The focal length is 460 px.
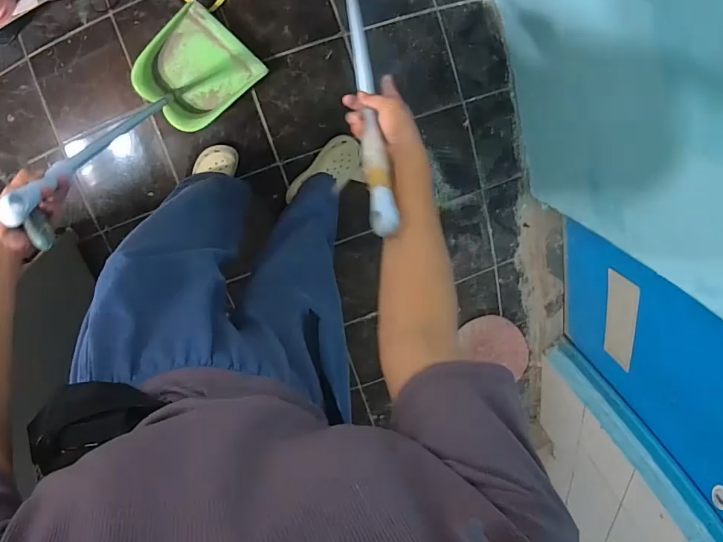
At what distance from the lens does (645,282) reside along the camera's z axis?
1.093 meters

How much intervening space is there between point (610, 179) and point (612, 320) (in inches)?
22.04

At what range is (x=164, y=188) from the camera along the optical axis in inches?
48.31

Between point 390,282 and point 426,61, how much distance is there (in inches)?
39.78

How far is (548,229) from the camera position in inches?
60.96

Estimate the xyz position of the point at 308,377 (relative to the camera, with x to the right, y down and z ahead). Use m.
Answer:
(-0.062, 0.128, 0.541)

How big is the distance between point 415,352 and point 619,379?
1286 mm

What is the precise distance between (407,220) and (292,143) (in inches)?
34.57

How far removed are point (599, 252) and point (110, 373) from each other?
137.4 cm

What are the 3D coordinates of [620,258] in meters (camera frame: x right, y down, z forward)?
(0.779, -0.016, 1.216)

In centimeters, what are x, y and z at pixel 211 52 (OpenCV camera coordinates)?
(-37.5, -56.2, 103.8)

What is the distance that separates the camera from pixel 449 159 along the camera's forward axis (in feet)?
4.637

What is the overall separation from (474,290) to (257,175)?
2.861 ft

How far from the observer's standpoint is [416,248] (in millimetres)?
485

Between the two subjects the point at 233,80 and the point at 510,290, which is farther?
the point at 510,290

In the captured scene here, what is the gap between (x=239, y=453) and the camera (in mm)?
273

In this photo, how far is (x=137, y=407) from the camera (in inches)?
13.58

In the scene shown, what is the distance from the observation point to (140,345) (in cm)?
45.8

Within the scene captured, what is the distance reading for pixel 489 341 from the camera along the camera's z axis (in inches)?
70.26
